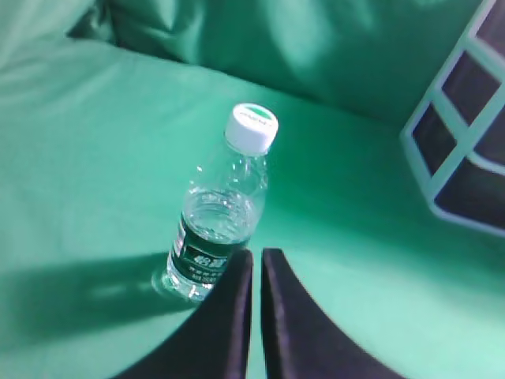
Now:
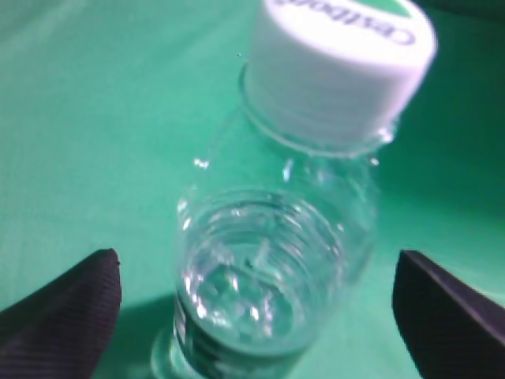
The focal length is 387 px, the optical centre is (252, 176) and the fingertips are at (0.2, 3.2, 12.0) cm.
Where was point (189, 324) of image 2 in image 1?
[187, 235]
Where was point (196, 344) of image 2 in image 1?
[187, 249]
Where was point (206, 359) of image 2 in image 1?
[189, 259]
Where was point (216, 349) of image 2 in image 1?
[198, 246]
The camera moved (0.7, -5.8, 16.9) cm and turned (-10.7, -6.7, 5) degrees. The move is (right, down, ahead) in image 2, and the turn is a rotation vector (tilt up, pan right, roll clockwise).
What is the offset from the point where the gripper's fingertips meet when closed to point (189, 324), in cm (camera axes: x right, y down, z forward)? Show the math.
Same point in image 1: (187, 235)
Lens distortion: small
Without the rotation = (187, 235) rotated by (10.7, 6.7, -5) degrees = (236, 165)
Disparity in y = 165 - 324 = -159 px
Pixels from centre = 165 - 176 = -11 px
Depth = (focal length * move down - pixels from centre * move ahead) / disparity = (387 * (-5.8) - (-11) * 16.9) / (-159) = (-2244.6 - (-185.9)) / (-159) = -2058.7 / (-159) = 12.9 cm
Right of the camera = (x - centre x) * depth / focal length = (189 - 252) * 12.9 / 387 = -2.1 cm
Down from the camera = (y - centre y) * depth / focal length = (324 - 176) * 12.9 / 387 = 4.9 cm
From the fingertips = (right, down, depth) - fingertips = (-2.1, 4.9, 12.9) - (0.2, 3.2, 12.0) = (-2.3, 1.7, 0.9) cm
Between the fingers? no
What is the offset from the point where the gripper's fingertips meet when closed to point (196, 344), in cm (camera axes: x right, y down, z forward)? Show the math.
Same point in image 1: (187, 249)
Lens distortion: small
Without the rotation = (187, 249) rotated by (10.7, 6.7, -5) degrees = (237, 179)
Disparity in y = 179 - 344 = -165 px
Pixels from centre = 179 - 176 = 3 px
Depth = (focal length * move down - pixels from centre * move ahead) / disparity = (387 * (-5.8) - 3 * 16.9) / (-165) = (-2244.6 - 50.7) / (-165) = -2295.3 / (-165) = 13.9 cm
Right of the camera = (x - centre x) * depth / focal length = (196 - 252) * 13.9 / 387 = -2.0 cm
Down from the camera = (y - centre y) * depth / focal length = (344 - 176) * 13.9 / 387 = 6.0 cm
From the fingertips = (right, down, depth) - fingertips = (-2.0, 6.0, 13.9) - (0.2, 3.2, 12.0) = (-2.2, 2.8, 1.9) cm
Between the fingers? no
